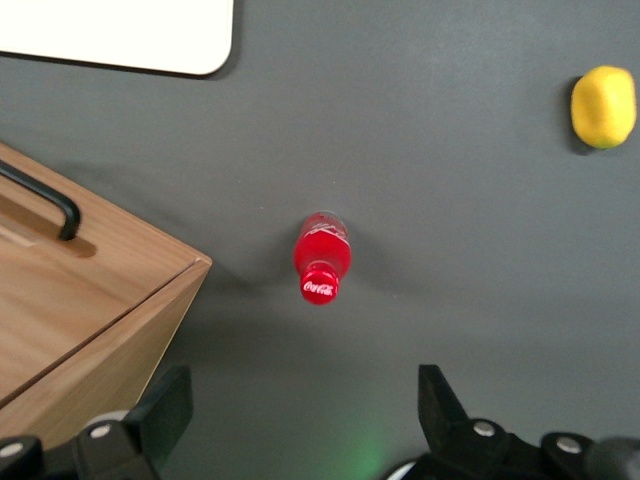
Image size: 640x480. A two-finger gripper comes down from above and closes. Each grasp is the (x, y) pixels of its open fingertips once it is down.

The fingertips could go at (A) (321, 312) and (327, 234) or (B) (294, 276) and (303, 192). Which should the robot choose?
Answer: A

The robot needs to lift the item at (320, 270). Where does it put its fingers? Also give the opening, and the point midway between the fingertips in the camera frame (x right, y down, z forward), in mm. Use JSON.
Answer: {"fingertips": [[280, 246], [351, 306]], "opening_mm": 74, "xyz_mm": [-6, 29, 299]}

